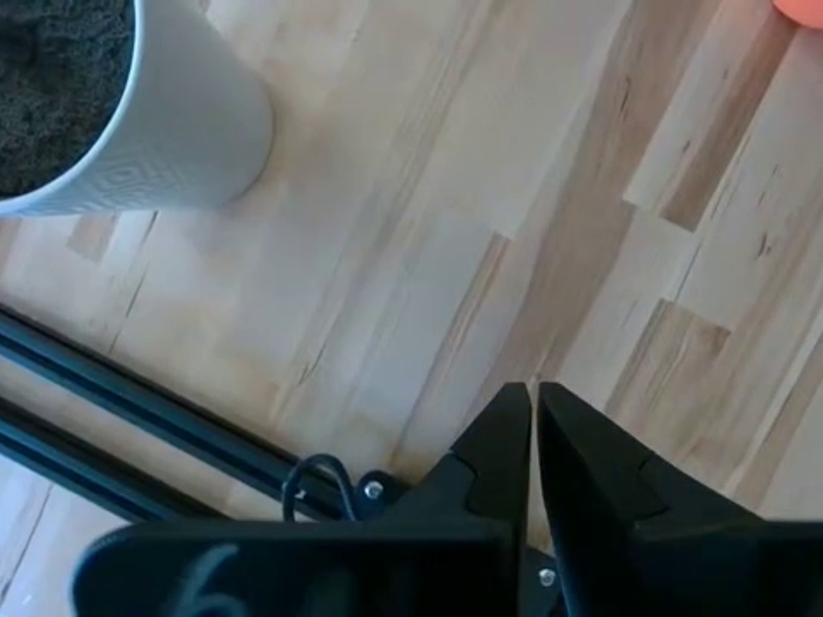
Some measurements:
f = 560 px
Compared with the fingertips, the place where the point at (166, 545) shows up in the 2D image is lower.
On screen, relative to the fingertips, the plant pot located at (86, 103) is higher.
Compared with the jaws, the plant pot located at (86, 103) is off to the left.
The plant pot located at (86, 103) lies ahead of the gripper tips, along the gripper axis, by 13.0 cm.
